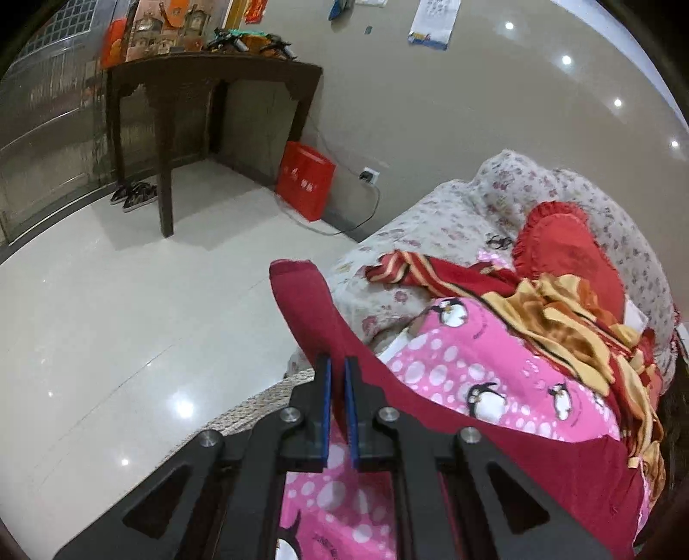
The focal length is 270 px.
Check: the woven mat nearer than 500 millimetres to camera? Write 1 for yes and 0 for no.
1

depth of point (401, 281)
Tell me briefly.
It's about 353 millimetres away.

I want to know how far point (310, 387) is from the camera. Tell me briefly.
94 millimetres.

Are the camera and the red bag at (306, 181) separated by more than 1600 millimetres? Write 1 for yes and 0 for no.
0

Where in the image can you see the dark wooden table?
(218, 118)

